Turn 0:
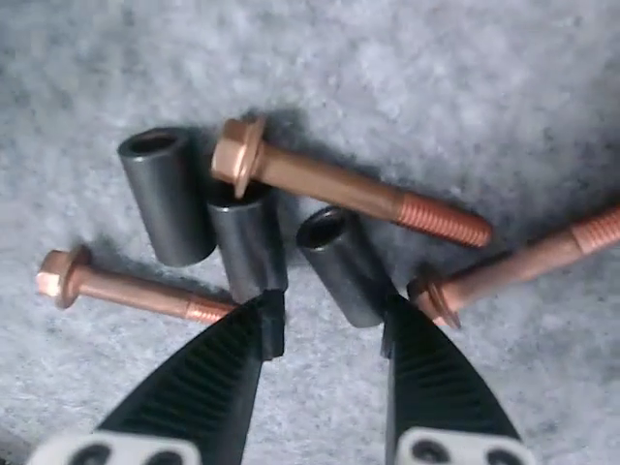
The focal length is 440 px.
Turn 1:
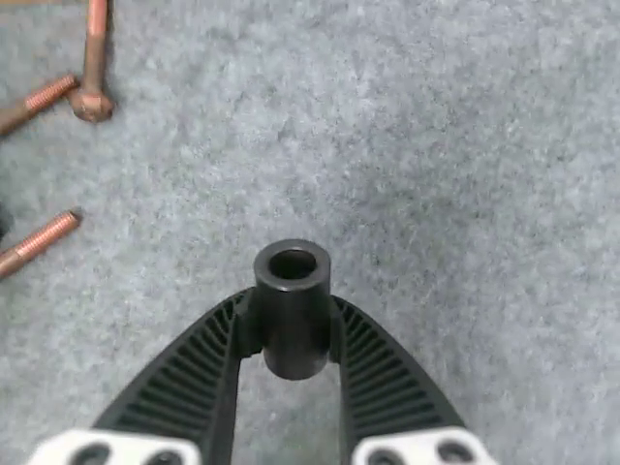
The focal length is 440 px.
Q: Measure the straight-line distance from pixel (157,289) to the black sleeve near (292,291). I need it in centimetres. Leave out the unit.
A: 13
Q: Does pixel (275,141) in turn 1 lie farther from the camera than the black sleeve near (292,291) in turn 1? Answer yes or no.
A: Yes.
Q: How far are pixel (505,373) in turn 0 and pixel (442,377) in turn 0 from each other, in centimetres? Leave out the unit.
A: 8
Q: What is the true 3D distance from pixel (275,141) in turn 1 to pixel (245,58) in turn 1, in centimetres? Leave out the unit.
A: 5
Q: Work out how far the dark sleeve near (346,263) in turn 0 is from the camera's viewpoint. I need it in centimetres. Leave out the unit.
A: 12
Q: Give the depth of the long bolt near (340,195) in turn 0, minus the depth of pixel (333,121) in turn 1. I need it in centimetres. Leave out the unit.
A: -12
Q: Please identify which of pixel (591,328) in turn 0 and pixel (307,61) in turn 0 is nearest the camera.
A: pixel (307,61) in turn 0
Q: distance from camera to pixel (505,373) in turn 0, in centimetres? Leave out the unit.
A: 16
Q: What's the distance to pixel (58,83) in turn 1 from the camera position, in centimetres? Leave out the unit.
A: 23
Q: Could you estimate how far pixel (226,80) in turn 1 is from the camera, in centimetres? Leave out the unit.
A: 24
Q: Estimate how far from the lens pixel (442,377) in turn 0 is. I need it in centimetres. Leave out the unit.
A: 9
